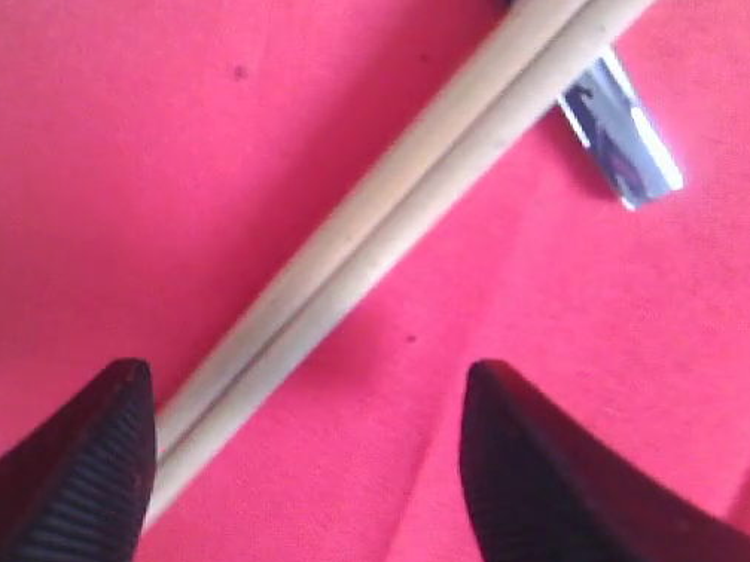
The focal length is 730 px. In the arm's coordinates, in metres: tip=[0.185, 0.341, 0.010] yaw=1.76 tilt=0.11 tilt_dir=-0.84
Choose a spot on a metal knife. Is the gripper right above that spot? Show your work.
Metal knife: at (582, 88)
Where the gripper would land: (321, 352)
Gap right in the picture ≈ 0.038 m
Gap up in the picture ≈ 0.051 m
Picture right, in the arm's axes = (cos(yaw), sin(yaw)) = (cos(1.76), sin(1.76)) = (-0.188, 0.982)
Picture up, in the arm's axes = (-sin(yaw), cos(yaw)) = (-0.982, -0.188)
Move = gap right × picture right + gap up × picture up = 0.038 × (-0.188, 0.982) + 0.051 × (-0.982, -0.188) = (-0.057, 0.028) m
Goal = tip + move = (0.185, 0.341) + (-0.057, 0.028) = (0.128, 0.369) m
Length of the move = √((-0.057)² + 0.028²) = 0.064 m
Lined up (within 0.02 m)? 0.064 ≥ 0.02, so no
